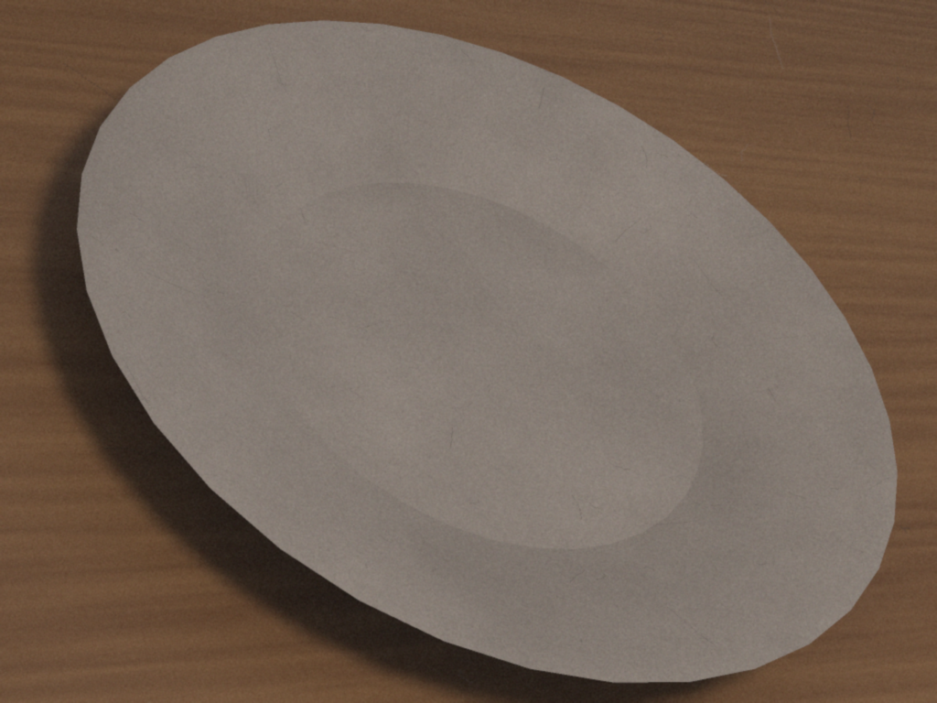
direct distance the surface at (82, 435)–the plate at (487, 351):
94 mm
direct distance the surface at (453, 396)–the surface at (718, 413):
66 mm
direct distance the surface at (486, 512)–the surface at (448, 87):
123 mm
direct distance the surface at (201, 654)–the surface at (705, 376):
148 mm
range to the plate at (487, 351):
378 mm
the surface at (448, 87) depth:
423 mm
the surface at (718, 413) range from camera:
393 mm
